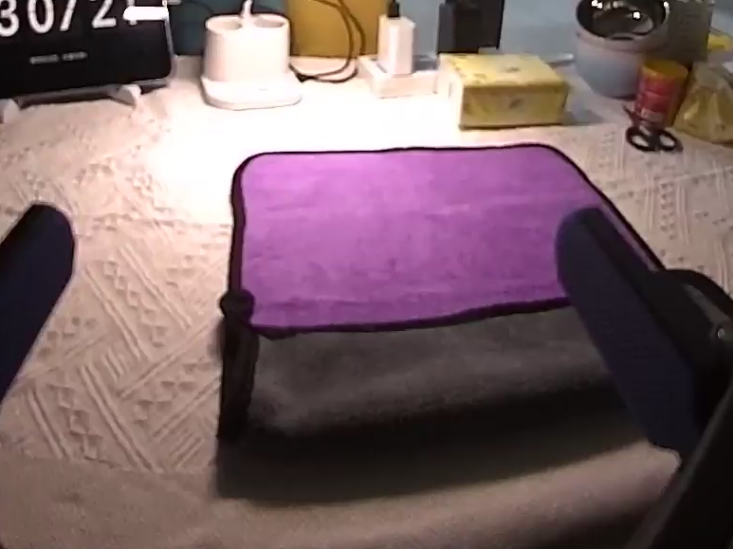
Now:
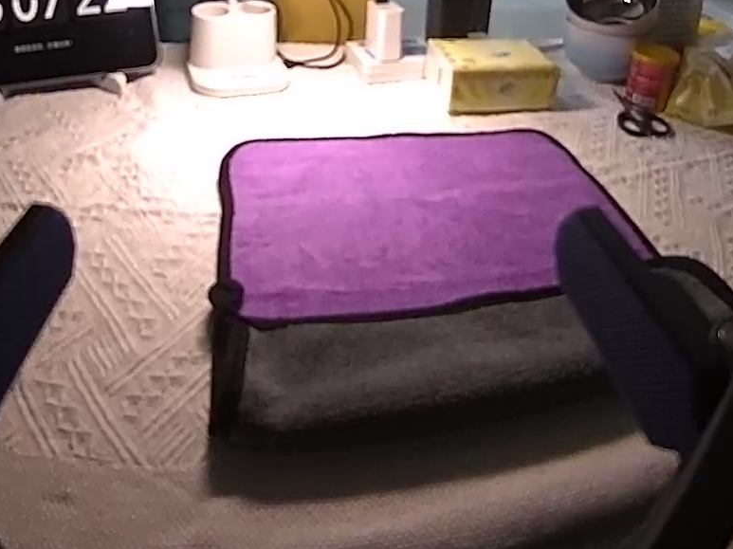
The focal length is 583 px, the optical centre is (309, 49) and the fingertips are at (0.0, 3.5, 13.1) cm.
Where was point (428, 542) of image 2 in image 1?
[430, 546]
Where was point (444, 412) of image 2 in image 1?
[449, 421]
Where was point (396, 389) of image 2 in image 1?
[403, 397]
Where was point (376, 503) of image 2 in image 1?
[381, 507]
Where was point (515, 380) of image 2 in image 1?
[519, 390]
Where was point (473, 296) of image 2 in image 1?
[481, 307]
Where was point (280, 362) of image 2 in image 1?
[289, 369]
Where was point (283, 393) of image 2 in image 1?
[291, 400]
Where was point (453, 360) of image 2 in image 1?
[460, 370]
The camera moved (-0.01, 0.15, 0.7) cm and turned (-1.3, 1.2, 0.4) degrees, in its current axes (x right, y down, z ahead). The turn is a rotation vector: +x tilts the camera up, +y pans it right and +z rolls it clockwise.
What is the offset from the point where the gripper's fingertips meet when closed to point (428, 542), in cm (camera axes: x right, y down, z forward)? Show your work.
Match in image 1: (430, 546)
Lens distortion: too large to triangulate
Depth ≈ 17.0 cm
Right of the camera ≈ 4.8 cm
Down from the camera ≈ 20.2 cm
From the fingertips = (right, down, depth) − fingertips = (4.8, 20.2, 17.0) − (0.0, 3.5, 13.1) = (4.8, 16.7, 3.9) cm
Is that point where the fingertips would close? no
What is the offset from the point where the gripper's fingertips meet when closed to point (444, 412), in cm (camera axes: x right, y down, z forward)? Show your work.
Match in image 1: (449, 421)
Lens distortion: too large to triangulate
Depth ≈ 22.3 cm
Right of the camera ≈ 6.1 cm
Down from the camera ≈ 16.6 cm
From the fingertips = (right, down, depth) − fingertips = (6.1, 16.6, 22.3) − (0.0, 3.5, 13.1) = (6.1, 13.1, 9.2) cm
Is that point where the fingertips would close? no
